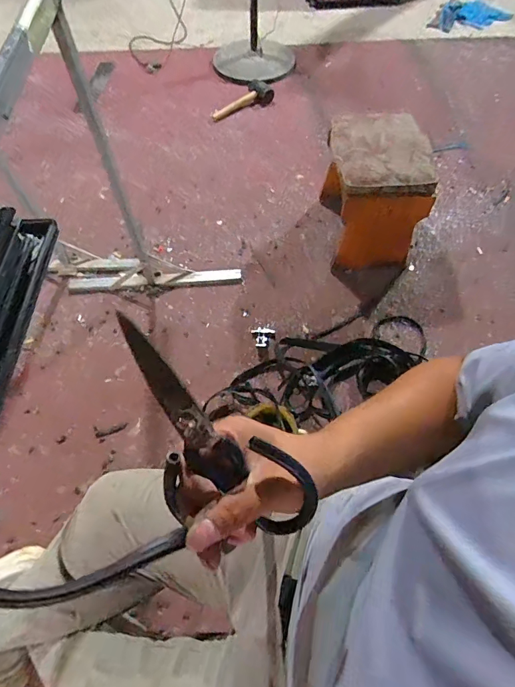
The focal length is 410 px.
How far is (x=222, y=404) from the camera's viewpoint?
3.888 feet

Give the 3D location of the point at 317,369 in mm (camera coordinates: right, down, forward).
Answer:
(175, 75, 1216)

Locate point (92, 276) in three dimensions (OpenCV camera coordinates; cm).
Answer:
(-56.3, -22.9, 139.3)

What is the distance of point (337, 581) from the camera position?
1.209ft

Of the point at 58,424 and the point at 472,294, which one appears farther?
the point at 472,294

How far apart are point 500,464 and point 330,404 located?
0.913 meters

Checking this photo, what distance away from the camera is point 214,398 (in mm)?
1184

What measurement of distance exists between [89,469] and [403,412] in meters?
0.962

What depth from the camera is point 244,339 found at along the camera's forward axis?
1282 millimetres

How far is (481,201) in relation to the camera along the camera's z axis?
160.4cm

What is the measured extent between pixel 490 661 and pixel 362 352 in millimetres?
1051

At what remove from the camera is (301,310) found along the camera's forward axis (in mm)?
1352

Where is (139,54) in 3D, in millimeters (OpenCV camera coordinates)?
(-619, -1525, 2100)

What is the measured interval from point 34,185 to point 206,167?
28.66 inches

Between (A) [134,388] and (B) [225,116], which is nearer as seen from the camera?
(A) [134,388]

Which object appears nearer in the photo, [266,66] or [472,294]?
[472,294]

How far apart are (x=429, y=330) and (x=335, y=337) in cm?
29.5

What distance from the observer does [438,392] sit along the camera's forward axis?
422 millimetres

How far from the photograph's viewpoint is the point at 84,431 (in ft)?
3.786

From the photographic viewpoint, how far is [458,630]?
0.236m

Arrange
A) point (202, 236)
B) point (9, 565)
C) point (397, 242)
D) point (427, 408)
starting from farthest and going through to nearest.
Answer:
point (202, 236) → point (397, 242) → point (9, 565) → point (427, 408)

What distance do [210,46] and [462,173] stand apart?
1428 mm

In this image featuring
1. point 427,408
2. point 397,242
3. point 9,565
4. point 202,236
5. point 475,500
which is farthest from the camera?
point 202,236
